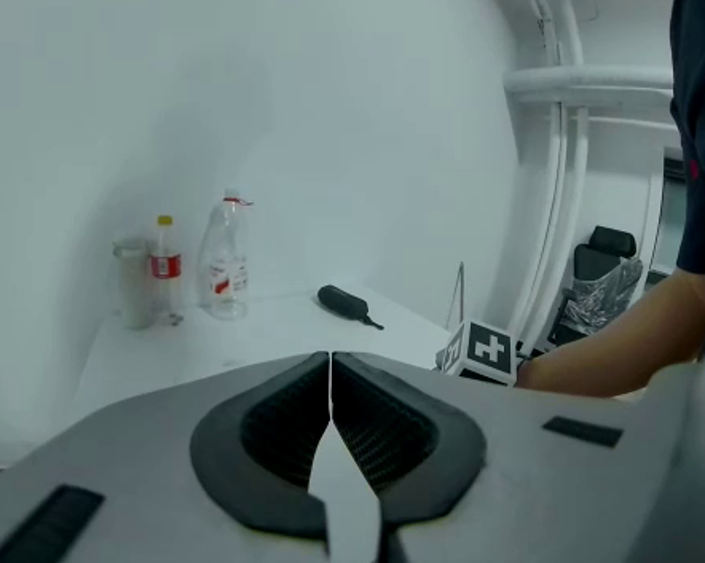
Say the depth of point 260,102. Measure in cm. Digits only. 45.3
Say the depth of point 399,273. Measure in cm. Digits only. 104.3
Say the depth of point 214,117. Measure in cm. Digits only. 40.4
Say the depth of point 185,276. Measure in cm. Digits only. 50.3
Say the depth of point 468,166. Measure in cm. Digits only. 117.3
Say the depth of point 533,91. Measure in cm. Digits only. 123.9
